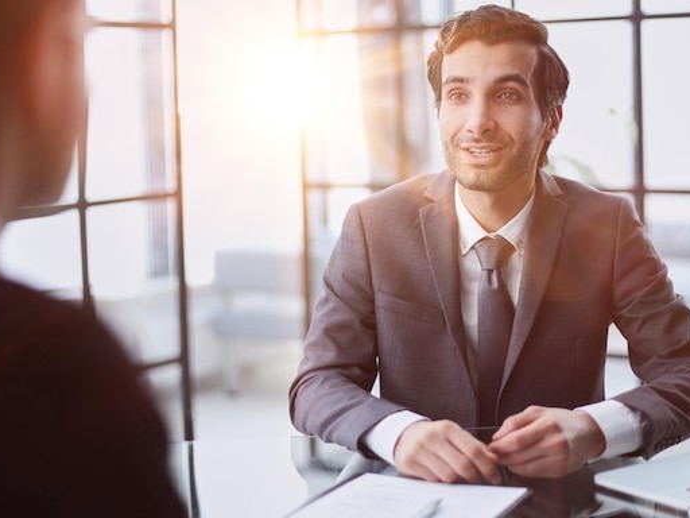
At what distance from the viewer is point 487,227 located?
1875 mm

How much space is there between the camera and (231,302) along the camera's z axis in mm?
5573

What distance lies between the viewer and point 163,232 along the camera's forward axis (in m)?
6.02

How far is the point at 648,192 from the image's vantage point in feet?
9.99

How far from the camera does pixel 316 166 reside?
402 cm

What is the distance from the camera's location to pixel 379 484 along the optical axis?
136 centimetres

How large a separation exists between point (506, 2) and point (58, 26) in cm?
260

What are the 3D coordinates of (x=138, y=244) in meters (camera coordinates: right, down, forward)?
(-1.18, -0.08, 5.74)

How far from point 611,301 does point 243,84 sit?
421cm

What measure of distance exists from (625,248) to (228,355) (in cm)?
375

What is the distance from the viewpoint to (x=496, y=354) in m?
1.83

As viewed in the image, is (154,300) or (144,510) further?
(154,300)

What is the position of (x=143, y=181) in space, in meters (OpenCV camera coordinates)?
(-1.12, -0.43, 5.61)

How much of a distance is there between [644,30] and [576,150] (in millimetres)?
818

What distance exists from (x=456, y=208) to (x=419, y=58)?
196 cm

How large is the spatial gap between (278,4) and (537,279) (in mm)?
4512

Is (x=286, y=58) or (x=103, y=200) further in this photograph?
(x=286, y=58)

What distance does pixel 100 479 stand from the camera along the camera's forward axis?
0.68 metres

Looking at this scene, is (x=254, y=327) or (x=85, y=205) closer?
(x=85, y=205)

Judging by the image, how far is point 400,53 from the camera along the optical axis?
374 centimetres

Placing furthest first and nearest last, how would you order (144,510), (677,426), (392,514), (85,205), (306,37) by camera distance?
(306,37) → (85,205) → (677,426) → (392,514) → (144,510)

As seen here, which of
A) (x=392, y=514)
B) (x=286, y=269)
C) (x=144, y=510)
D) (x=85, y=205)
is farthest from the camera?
(x=286, y=269)

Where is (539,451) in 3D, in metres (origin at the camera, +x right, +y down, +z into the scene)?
(0.28, 0.28, 1.45)
